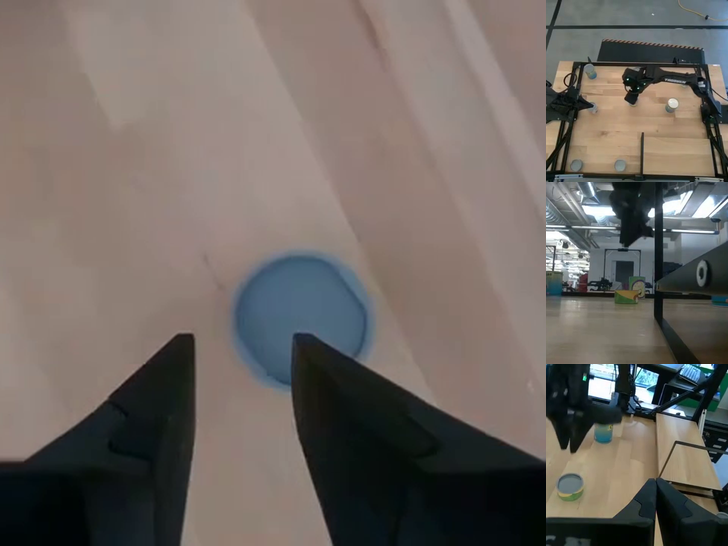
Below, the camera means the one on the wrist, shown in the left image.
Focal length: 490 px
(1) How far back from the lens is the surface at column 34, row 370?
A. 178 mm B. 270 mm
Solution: B. 270 mm
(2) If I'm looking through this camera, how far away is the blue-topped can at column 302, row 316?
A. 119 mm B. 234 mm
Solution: B. 234 mm
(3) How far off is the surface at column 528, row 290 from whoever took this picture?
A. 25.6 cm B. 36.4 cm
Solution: A. 25.6 cm
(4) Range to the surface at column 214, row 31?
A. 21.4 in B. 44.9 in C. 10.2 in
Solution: C. 10.2 in
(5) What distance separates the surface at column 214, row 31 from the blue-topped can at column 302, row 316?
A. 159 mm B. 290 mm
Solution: A. 159 mm
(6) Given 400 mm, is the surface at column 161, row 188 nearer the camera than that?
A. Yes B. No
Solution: A. Yes
